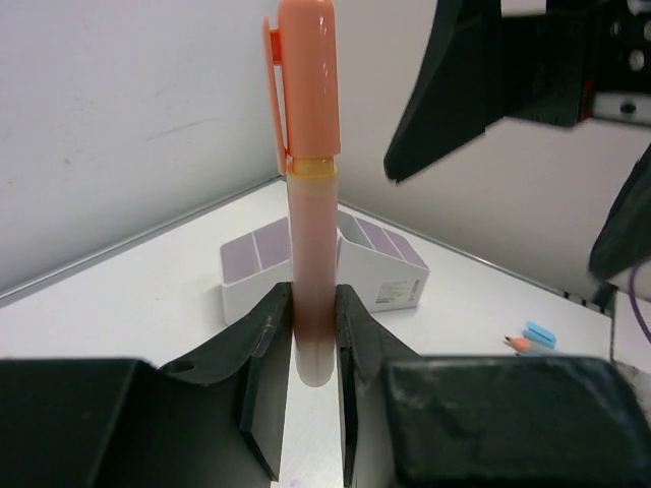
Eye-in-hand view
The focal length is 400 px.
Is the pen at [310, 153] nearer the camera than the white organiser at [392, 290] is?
Yes
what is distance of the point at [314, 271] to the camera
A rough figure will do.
It's 5 inches away.
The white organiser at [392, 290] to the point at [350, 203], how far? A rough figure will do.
They're about 16 inches apart.
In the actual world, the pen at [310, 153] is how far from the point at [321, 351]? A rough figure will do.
It's about 3 inches.
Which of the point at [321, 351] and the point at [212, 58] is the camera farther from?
The point at [212, 58] is further away.
